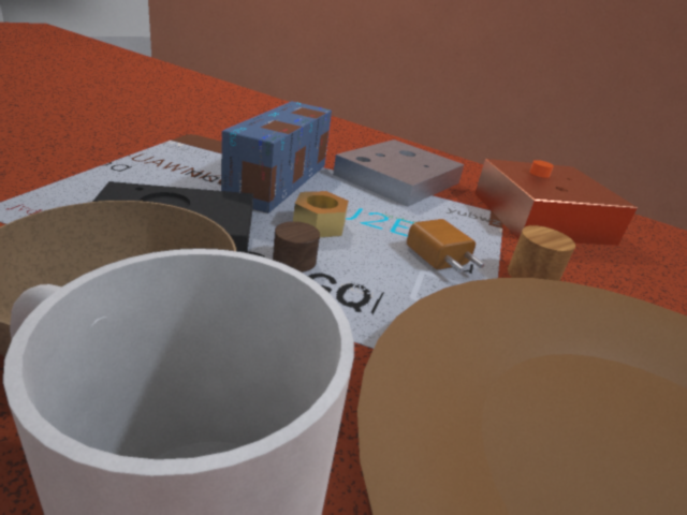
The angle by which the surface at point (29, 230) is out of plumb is 4 deg.
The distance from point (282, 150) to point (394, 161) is 140 millimeters.
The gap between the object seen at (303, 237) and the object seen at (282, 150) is 56 millimeters.
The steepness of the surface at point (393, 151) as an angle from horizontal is 0 deg.
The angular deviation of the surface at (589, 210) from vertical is 0 deg.
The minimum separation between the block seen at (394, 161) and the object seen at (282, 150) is 14 millimeters.
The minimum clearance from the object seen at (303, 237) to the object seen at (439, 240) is 74 millimeters.
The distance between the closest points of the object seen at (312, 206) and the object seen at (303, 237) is 22 millimeters.
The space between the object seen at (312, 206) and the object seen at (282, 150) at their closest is 20 millimeters.
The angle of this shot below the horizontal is 30 deg.
